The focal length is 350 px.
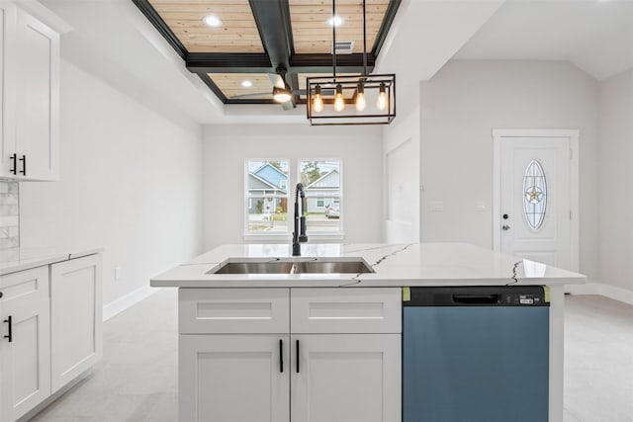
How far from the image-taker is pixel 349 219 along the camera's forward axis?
22.3 feet

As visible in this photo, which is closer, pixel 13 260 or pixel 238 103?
pixel 13 260

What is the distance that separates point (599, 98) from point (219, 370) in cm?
547

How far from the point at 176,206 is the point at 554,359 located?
5.18 meters

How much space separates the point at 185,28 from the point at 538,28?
3694mm

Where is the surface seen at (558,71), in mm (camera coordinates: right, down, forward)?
(3062, -1766, 4453)

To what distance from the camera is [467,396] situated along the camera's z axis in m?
1.41

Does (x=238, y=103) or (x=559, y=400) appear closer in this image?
(x=559, y=400)

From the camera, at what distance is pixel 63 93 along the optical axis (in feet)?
9.90

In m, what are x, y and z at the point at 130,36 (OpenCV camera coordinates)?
(-1.66, -1.55, 3.12)

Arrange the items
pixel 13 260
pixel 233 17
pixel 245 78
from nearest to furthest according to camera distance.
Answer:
pixel 13 260, pixel 233 17, pixel 245 78

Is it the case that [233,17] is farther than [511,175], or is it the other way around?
[511,175]

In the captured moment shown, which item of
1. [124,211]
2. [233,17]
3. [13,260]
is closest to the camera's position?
[13,260]

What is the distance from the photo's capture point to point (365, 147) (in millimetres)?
6711

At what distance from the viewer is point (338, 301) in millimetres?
1415

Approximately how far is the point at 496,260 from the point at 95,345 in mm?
2527

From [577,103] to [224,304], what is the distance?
16.8 feet

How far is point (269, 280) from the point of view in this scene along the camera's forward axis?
1.40 metres

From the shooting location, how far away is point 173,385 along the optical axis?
2.28m

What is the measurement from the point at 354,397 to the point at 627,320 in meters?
3.64

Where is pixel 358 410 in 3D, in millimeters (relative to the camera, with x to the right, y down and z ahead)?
(168, 798, 1404)

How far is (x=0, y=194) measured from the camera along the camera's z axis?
2332mm

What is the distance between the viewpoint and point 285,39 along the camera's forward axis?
344 cm
